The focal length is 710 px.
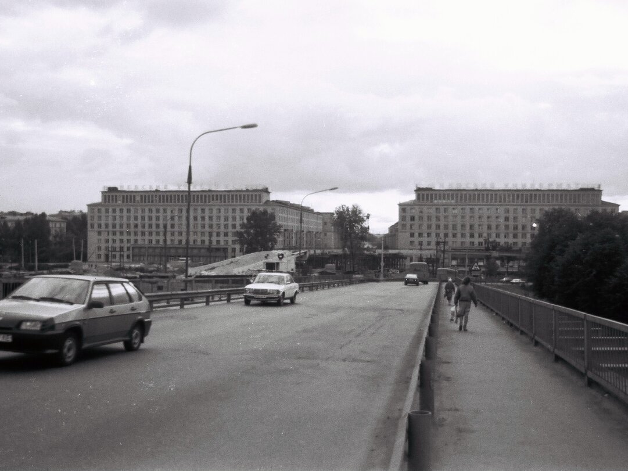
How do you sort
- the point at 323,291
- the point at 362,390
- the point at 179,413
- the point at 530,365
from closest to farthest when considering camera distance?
1. the point at 179,413
2. the point at 362,390
3. the point at 530,365
4. the point at 323,291

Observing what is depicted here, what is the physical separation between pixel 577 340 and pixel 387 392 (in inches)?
137

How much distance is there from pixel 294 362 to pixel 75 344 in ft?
12.2

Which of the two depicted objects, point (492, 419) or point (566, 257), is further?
point (566, 257)

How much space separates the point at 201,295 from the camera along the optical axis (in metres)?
28.7

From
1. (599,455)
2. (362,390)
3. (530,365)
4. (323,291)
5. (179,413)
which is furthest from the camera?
(323,291)

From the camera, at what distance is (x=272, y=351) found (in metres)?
14.0

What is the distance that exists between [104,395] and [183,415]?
5.09 ft

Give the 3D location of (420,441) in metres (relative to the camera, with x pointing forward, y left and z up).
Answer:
(4.58, -0.69, -1.34)

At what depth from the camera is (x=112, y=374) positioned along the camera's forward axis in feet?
34.0

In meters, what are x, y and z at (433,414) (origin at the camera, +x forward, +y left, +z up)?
(7.57, -1.28, -1.92)

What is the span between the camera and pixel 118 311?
12.5m

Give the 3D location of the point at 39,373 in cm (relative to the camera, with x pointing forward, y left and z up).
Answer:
(1008, 390, -197)

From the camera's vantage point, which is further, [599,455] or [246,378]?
[246,378]

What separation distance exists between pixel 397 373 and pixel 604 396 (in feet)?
11.0

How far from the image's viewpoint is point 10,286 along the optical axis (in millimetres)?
20416

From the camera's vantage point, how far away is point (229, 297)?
33.7 m

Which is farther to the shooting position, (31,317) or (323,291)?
(323,291)

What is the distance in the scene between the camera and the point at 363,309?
2993 cm

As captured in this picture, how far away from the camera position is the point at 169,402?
8.27 meters

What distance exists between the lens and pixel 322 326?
67.6 feet

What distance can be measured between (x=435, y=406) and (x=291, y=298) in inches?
968

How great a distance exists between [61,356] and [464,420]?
20.0 feet
